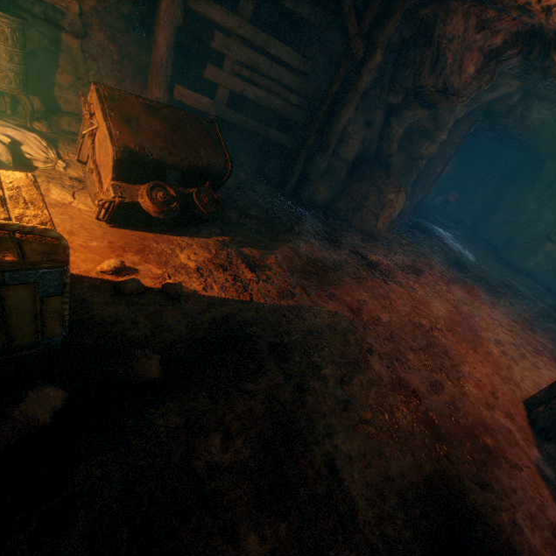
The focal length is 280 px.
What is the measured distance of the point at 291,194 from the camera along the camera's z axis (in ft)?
22.8

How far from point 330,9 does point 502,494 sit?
23.4 feet

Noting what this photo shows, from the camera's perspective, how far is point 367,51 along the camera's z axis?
17.0 feet

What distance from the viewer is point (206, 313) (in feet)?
9.09

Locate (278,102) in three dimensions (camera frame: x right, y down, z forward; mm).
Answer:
(0, -3527, 5618)

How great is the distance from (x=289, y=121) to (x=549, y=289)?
493 inches

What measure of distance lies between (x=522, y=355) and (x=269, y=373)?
5.23 metres

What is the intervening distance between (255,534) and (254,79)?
643 centimetres

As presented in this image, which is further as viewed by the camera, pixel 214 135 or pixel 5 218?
pixel 214 135

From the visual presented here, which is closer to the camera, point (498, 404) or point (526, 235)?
point (498, 404)

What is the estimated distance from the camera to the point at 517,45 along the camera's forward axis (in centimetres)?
585

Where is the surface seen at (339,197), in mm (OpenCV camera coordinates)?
(1627, -2140, 7438)

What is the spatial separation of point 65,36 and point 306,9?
4084 mm

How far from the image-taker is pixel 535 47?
19.4ft

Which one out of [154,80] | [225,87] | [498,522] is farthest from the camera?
[225,87]

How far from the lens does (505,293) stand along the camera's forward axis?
306 inches

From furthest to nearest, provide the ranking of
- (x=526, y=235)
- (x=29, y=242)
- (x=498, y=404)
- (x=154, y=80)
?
(x=526, y=235) → (x=154, y=80) → (x=498, y=404) → (x=29, y=242)

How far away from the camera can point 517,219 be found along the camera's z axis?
558 inches

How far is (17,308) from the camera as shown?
1546mm

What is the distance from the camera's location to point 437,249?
898cm

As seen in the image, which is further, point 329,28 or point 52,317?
point 329,28

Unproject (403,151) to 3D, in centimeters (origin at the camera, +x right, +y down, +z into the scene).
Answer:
(428, -431, 958)

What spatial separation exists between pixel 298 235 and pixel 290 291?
1.60 meters
